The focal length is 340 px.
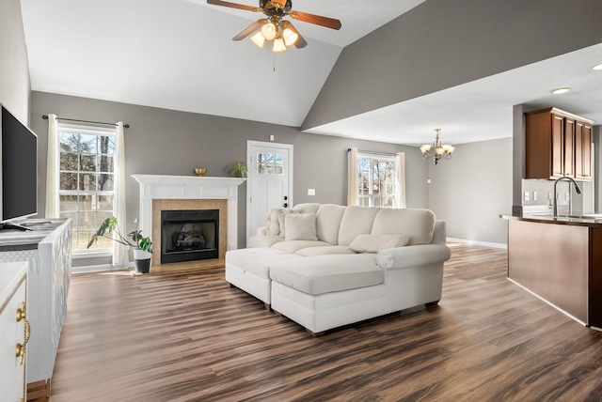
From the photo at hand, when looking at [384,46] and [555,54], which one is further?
[384,46]

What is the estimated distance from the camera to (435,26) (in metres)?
4.10

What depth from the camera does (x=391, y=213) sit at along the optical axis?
3.92m

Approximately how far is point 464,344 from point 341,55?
15.5 ft

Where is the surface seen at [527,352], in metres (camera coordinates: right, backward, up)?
(1.66, -2.48, -1.11)

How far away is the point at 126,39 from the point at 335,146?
176 inches

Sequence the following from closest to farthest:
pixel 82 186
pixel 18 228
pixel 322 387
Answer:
pixel 322 387, pixel 18 228, pixel 82 186

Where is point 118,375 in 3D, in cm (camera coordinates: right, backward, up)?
(-116, -214, -110)

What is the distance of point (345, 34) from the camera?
5.06 metres

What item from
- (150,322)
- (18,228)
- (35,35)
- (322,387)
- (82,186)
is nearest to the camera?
(322,387)

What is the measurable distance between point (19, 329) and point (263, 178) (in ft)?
18.5

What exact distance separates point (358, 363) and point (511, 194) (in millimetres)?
6703

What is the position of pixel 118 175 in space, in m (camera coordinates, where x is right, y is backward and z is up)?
(-2.76, -5.12, 0.39)

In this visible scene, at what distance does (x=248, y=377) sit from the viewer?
212 cm

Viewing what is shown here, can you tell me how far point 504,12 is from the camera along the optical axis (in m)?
3.44

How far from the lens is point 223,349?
2.50 metres

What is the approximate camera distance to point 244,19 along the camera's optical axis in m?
4.62

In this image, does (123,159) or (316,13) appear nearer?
(316,13)

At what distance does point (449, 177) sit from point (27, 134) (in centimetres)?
840

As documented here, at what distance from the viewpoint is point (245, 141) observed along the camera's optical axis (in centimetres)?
638

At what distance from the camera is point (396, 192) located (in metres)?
8.53

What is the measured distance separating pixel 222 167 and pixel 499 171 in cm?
605

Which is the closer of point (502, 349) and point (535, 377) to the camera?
point (535, 377)
